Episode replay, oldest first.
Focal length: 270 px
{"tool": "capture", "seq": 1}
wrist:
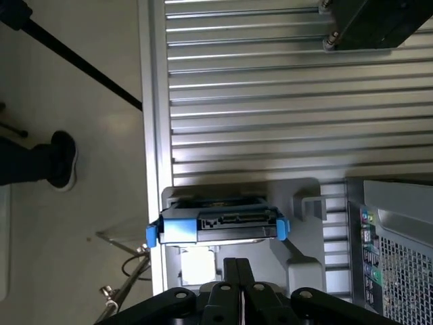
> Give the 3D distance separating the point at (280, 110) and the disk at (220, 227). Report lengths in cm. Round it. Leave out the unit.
22
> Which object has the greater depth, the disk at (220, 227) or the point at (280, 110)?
point at (280, 110)
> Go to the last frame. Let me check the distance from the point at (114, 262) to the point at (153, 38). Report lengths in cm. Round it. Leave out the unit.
111
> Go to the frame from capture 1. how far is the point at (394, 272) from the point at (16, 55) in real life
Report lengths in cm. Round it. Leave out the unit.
160
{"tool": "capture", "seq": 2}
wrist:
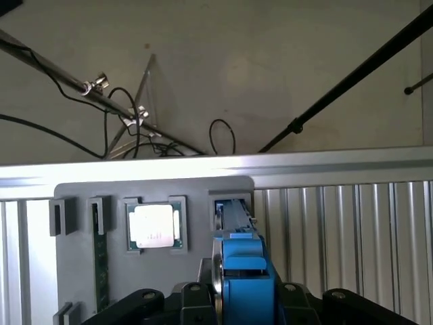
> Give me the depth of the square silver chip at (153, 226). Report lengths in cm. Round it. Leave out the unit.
26
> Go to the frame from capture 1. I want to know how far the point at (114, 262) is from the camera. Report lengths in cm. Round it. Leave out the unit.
121
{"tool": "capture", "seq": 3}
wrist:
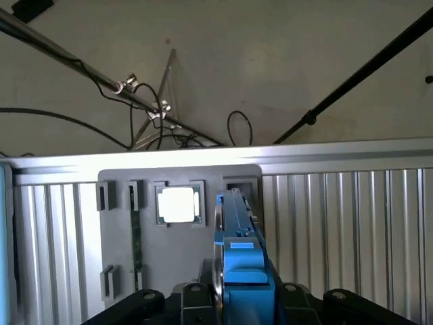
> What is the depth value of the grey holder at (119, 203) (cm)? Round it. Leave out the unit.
34
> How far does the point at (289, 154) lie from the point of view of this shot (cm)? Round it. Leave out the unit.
33
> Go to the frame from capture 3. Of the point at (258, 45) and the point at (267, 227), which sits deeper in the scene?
point at (258, 45)
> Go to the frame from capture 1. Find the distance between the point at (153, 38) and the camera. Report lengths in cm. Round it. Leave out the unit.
37
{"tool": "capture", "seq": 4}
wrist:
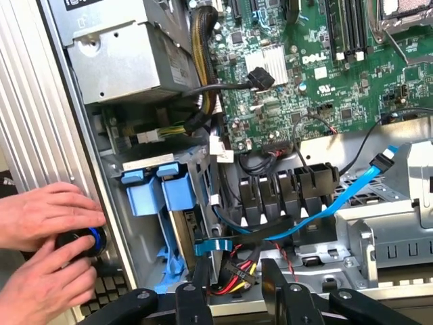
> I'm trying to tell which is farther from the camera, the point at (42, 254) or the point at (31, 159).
point at (31, 159)
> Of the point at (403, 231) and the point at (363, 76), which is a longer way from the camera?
point at (363, 76)
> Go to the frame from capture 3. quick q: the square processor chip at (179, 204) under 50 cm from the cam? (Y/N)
Y
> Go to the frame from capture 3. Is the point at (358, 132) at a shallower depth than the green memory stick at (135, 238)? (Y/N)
N
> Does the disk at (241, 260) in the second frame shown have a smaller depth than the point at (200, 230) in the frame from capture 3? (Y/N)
Y
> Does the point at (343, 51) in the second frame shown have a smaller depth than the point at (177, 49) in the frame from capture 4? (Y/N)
N
